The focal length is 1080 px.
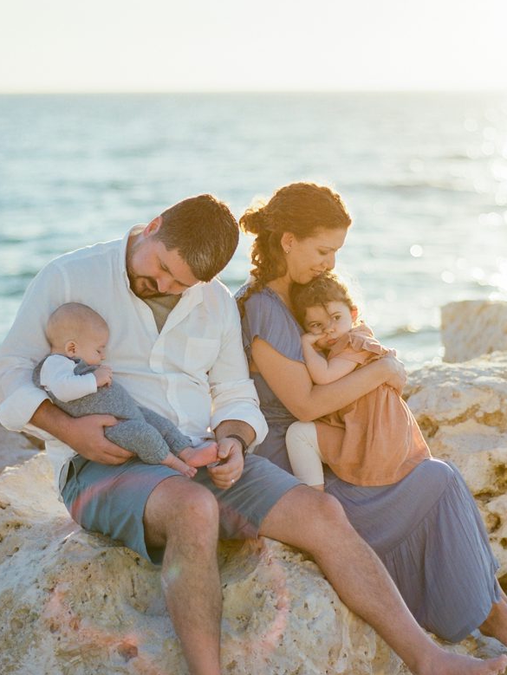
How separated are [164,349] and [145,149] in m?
44.8

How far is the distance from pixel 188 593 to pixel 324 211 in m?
1.55

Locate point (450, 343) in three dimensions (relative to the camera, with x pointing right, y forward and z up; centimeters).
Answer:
(136, 738, -4)

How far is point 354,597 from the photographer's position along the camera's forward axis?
3732mm

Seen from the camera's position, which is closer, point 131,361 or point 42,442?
point 131,361

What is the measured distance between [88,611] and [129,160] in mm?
39945

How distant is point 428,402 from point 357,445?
0.86 metres

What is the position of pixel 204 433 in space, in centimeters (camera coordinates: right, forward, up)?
(-19, 424, -38)

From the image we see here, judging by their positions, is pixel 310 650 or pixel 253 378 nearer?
pixel 310 650

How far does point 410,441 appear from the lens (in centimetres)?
420

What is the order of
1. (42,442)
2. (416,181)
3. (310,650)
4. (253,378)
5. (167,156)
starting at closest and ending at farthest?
1. (310,650)
2. (253,378)
3. (42,442)
4. (416,181)
5. (167,156)

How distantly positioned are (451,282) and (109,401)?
1444cm

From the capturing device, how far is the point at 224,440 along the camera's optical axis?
398 cm

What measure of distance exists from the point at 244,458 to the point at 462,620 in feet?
3.32

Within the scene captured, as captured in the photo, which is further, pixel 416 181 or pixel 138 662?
pixel 416 181

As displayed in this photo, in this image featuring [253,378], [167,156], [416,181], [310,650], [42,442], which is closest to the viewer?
[310,650]

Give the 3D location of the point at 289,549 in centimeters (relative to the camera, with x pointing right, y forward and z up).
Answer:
(13, 390, -77)

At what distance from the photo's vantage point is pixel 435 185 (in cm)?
3393

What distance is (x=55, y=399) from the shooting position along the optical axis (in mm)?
3989

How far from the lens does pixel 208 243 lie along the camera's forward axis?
3.95 meters

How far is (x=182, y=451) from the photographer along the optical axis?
159 inches

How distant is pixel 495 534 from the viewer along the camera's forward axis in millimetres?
4639

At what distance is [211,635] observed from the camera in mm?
3619
